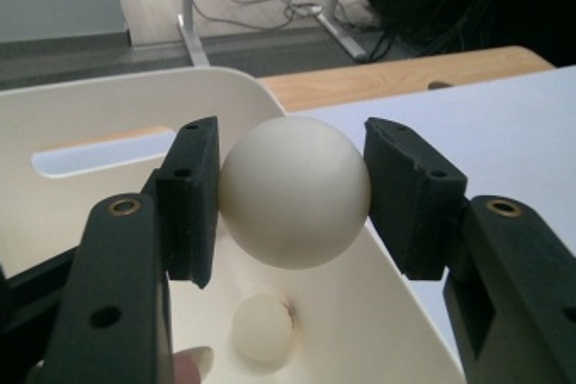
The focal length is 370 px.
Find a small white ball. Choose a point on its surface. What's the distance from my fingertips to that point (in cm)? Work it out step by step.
Where the fingertips would meet: at (284, 164), depth ≈ 10.8 cm
Small white ball: at (262, 328), depth ≈ 25.6 cm
Forward = object depth − fingertip depth = 25.6 − 10.8 = 14.8 cm
Right of the fingertips ≈ -0.9 cm
Down from the fingertips ≈ 10.8 cm
Straight-line distance = √(forward² + right² + down²) = √(14.8² + (-0.9)² + 10.8²) = 18.3 cm
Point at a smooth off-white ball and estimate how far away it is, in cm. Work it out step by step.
Position in the image: (306, 196)
Edges: (220, 192), (369, 192)
Span in the image = 369 − 220 = 149 px
True span ≈ 4.2 cm
Depth = focal length × true span ÷ span in the image = 370 × 4.2 ÷ 149 = 10.4 cm
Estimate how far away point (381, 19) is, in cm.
214.7
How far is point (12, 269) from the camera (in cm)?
23.0
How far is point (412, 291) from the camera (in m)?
0.132
